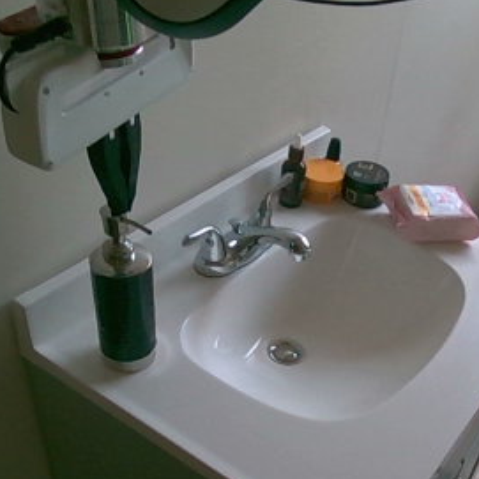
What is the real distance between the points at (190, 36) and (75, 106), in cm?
15.3
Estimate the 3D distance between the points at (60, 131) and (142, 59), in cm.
10.4
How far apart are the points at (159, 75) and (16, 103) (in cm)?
14.7
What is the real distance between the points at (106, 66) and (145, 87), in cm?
5.3
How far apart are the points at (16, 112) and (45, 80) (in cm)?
3.3
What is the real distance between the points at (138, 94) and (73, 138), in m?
0.080
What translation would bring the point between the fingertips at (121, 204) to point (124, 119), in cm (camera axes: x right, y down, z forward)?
2.3, -6.1, -6.7
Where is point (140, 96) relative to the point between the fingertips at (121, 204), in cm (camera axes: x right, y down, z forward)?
3.9, -7.9, -7.3
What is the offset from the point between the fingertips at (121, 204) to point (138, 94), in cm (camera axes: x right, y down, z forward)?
3.8, -8.0, -7.6
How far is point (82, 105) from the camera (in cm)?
54.3
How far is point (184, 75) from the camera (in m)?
0.645
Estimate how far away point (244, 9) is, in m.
0.420
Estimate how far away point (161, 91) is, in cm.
62.5
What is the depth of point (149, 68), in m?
0.596
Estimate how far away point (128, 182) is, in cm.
65.2
